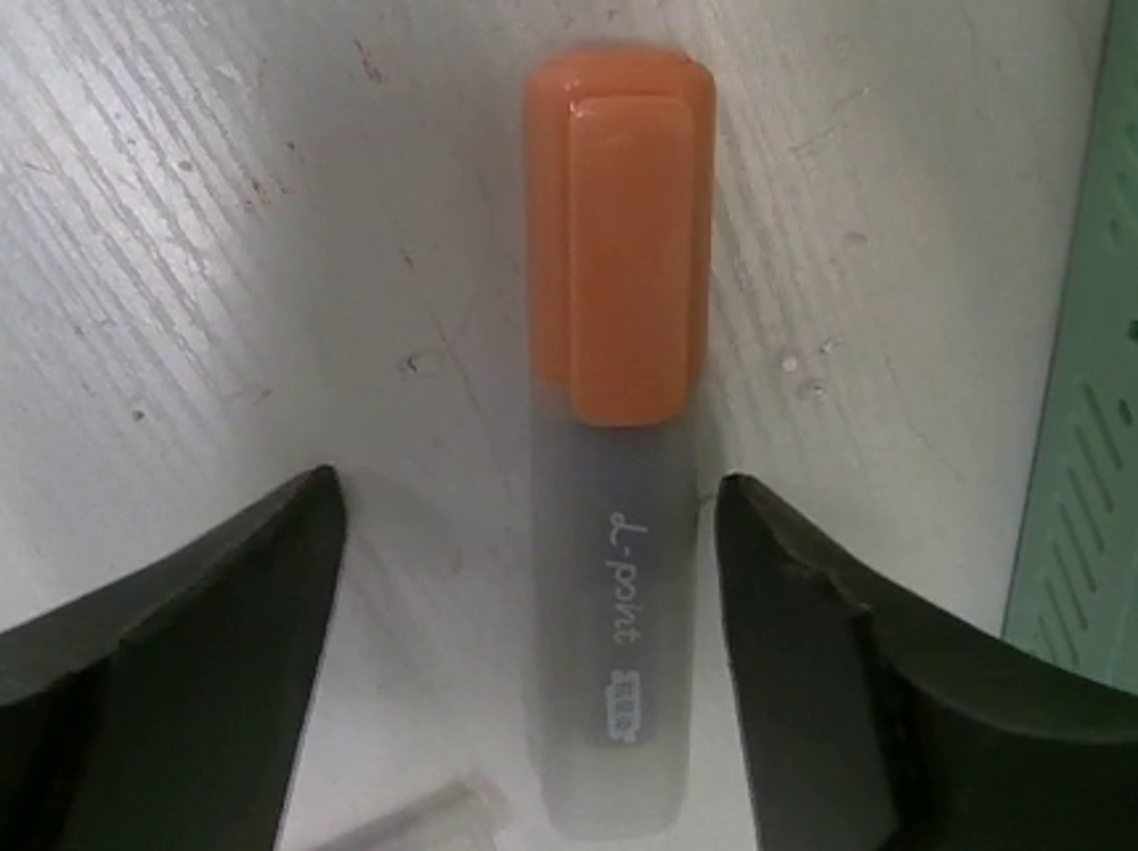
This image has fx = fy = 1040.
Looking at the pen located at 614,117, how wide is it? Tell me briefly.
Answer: roughly 2.2 centimetres
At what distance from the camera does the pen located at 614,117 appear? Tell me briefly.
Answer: About 11.9 centimetres.
